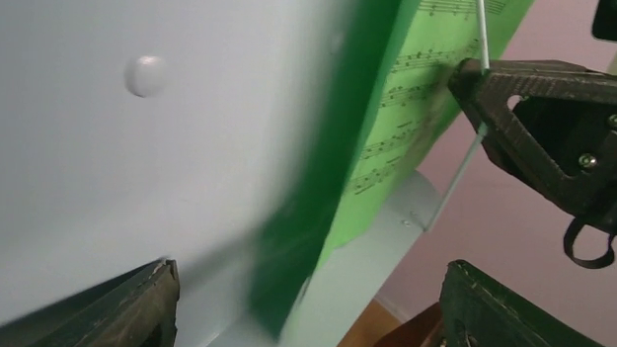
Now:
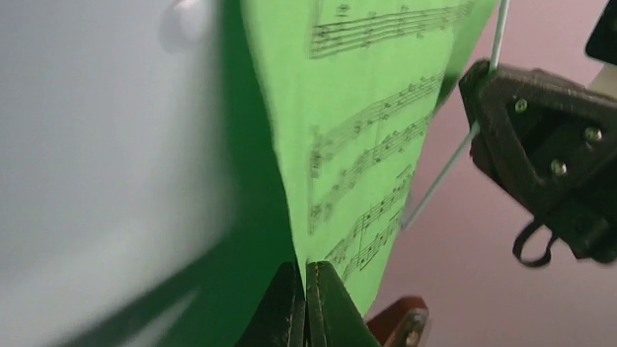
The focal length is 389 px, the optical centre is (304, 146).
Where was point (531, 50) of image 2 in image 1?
[580, 49]
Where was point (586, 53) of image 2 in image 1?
moved
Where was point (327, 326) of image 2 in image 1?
on the gripper
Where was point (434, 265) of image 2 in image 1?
hidden
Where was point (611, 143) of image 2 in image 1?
out of view
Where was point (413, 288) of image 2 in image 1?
hidden
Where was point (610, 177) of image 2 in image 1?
out of view
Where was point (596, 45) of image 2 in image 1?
moved
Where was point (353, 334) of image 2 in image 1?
on the gripper
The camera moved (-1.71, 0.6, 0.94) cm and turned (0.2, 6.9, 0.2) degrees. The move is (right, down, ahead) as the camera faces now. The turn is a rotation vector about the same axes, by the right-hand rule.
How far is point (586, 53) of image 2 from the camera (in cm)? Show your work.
Same point in image 1: it moved, so can't triangulate
Estimated depth ~ 21.6 cm
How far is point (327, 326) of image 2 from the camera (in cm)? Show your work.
Same point in image 1: it moves with the camera, so can't triangulate
Estimated depth ~ 6.2 cm
